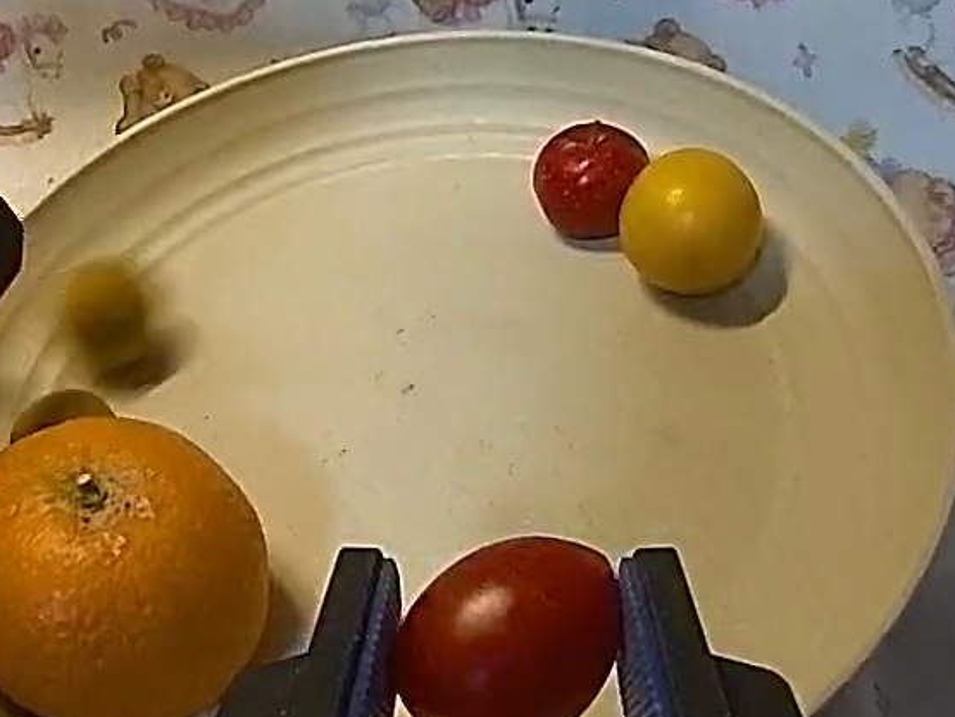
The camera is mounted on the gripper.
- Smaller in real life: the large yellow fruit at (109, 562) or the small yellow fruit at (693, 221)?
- the small yellow fruit
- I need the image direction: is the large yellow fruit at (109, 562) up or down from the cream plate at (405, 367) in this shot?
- down
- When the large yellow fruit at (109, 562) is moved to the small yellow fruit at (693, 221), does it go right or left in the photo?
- right
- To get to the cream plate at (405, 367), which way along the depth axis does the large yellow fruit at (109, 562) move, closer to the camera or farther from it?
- farther
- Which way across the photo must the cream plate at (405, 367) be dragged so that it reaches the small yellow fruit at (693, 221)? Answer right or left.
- right
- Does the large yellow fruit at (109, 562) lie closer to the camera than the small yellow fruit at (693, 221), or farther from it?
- closer
